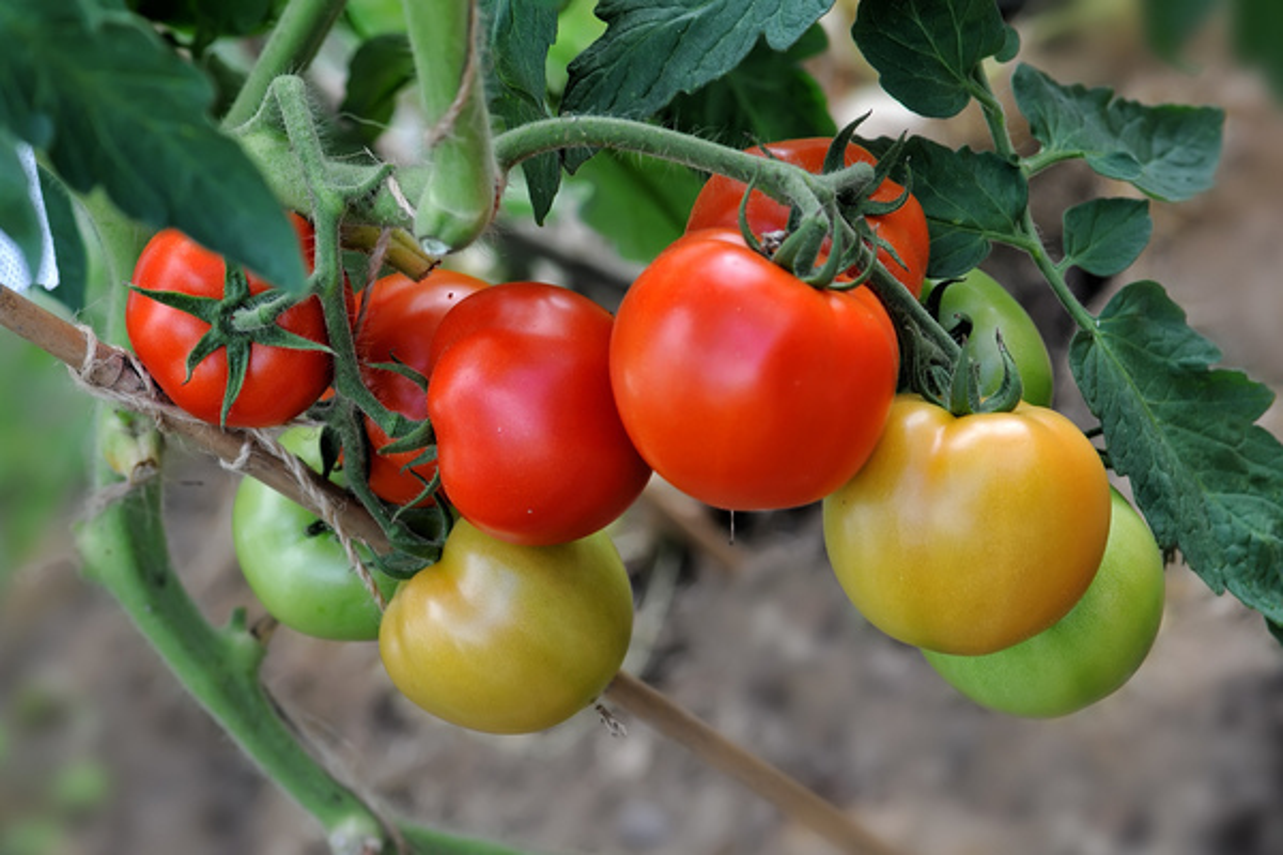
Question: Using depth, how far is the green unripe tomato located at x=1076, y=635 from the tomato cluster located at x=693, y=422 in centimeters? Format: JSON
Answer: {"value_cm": 14.5}

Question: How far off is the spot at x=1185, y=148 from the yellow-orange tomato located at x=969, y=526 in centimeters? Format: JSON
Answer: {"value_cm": 18.5}

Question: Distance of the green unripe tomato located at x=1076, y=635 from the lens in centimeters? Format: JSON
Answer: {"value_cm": 50.5}

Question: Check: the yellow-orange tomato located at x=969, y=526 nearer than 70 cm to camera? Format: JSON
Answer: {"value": true}

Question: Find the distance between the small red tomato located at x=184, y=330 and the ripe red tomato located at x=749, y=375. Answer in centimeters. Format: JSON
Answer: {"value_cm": 14.4}

